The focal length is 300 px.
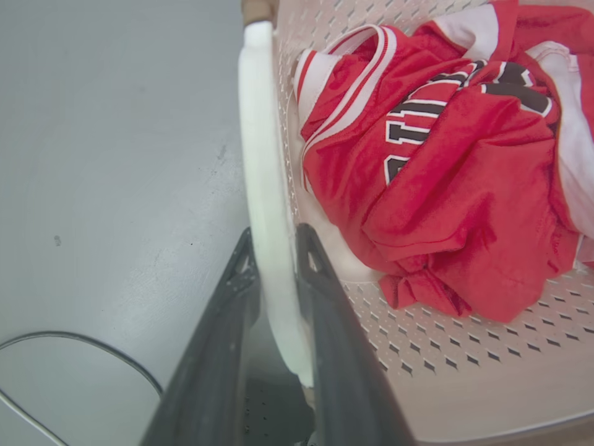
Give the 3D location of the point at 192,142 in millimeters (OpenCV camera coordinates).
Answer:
(-95, -73, 270)

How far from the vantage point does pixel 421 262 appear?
22.2cm

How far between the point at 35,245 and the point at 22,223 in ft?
0.08

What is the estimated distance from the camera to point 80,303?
284 mm

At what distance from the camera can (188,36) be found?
256 mm

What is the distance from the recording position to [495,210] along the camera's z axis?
19.7 cm

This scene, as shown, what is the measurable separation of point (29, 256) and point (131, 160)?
0.462 feet

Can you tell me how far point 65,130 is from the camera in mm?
263

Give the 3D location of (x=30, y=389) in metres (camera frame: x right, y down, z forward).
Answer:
(-0.279, 0.176, 0.299)

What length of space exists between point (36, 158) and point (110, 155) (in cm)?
7.1

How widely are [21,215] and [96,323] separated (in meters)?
0.12

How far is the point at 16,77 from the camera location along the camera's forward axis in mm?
255

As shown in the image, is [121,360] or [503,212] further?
[121,360]

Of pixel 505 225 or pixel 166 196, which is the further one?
pixel 166 196

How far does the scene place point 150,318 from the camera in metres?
0.29

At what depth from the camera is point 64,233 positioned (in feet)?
0.90
